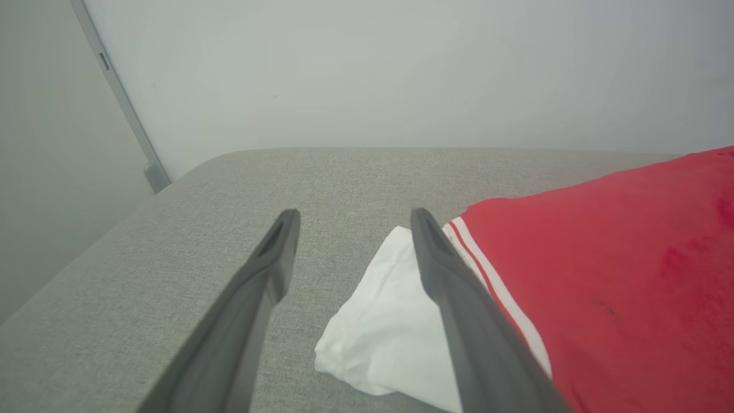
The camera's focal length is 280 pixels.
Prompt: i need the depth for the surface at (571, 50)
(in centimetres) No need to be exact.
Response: 49 centimetres

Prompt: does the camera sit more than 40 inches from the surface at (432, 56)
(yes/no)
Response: no

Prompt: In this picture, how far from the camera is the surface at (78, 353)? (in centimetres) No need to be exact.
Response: 20 centimetres

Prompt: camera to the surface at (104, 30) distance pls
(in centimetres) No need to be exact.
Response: 60 centimetres

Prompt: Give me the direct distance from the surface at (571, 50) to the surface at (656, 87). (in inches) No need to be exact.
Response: 7 inches

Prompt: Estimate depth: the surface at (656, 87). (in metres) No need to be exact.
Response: 0.50 metres

